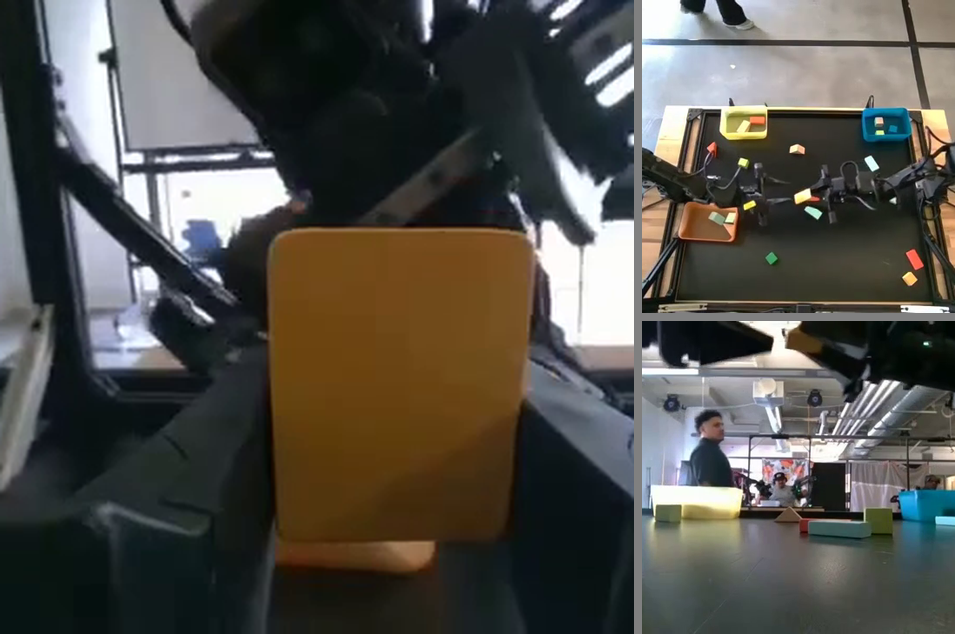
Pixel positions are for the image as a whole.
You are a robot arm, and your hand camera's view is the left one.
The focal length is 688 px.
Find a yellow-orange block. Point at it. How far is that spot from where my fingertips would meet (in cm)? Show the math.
Where the fingertips would meet: pixel (388, 374), depth ≈ 10.9 cm
Yellow-orange block: pixel (398, 393), depth ≈ 8.4 cm
Forward = object depth - fingertip depth = 8.4 - 10.9 = -2.5 cm
Right of the fingertips ≈ -0.1 cm
Down from the fingertips ≈ -0.2 cm
Straight-line distance = sqrt(forward^2 + right^2 + down^2) = sqrt((-2.5)^2 + (-0.1)^2 + (-0.2)^2) = 2.5 cm
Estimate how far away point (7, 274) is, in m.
3.146
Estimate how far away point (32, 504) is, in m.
0.470
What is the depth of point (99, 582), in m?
0.038
